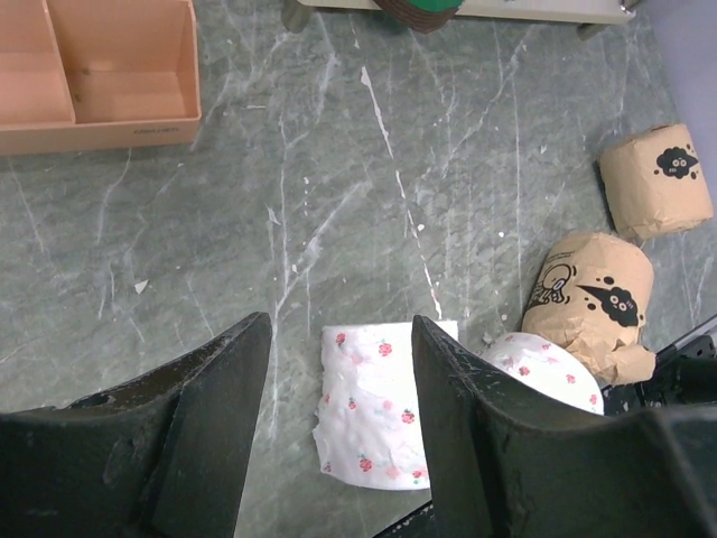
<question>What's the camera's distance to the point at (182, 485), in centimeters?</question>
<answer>7.9</answer>
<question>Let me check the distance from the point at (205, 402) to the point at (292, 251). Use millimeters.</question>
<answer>303</answer>
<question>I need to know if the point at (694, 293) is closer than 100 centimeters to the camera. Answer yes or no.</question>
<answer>yes</answer>
